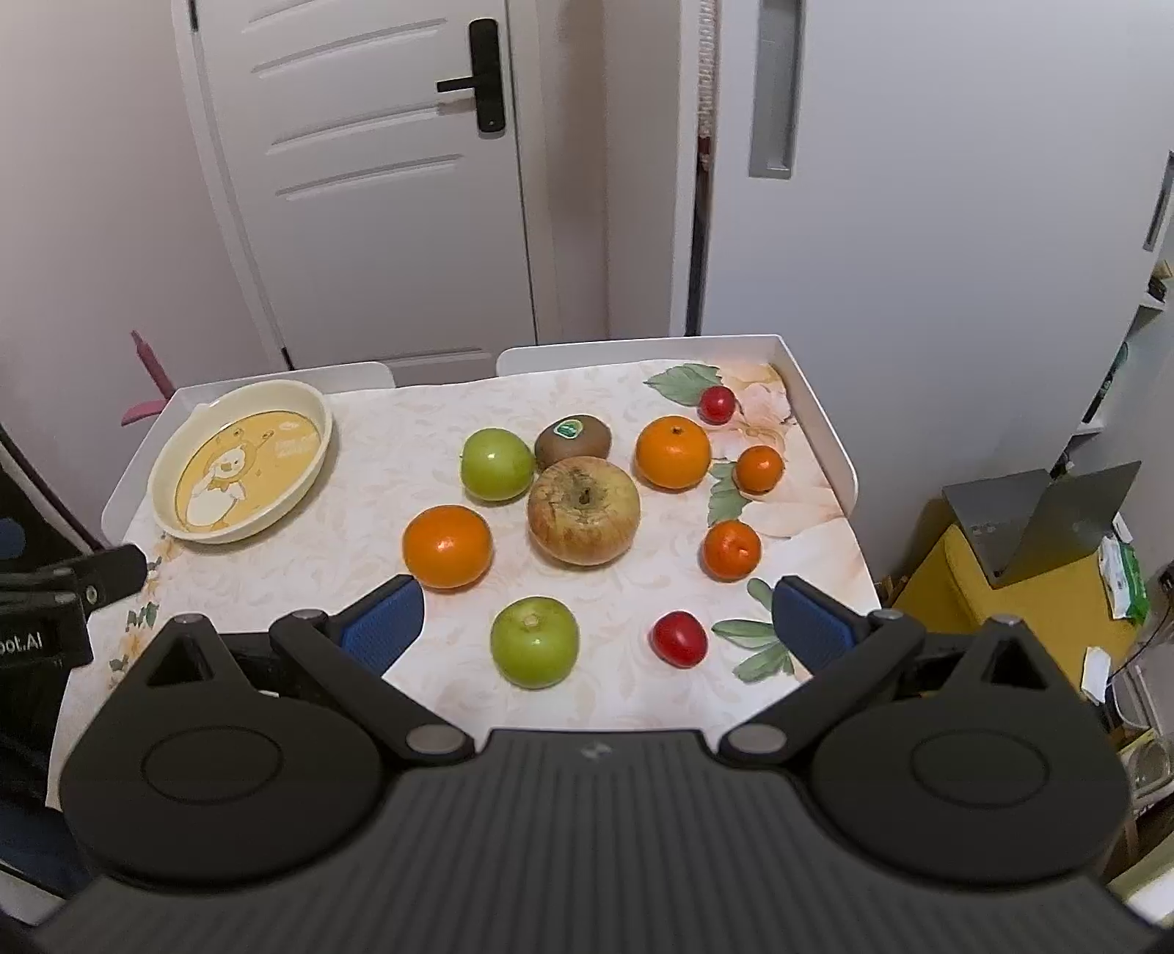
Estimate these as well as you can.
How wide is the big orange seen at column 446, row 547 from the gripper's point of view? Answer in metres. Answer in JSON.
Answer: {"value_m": 0.062}
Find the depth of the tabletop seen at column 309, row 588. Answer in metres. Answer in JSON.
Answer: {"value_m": 0.357}
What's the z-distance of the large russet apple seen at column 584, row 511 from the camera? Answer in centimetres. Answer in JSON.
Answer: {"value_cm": 33.8}
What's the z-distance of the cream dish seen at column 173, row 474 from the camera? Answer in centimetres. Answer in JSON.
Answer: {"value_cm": 41.8}
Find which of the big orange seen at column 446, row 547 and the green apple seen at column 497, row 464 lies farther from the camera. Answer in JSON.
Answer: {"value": "green apple"}
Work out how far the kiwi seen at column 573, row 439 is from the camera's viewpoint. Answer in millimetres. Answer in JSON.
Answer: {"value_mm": 413}
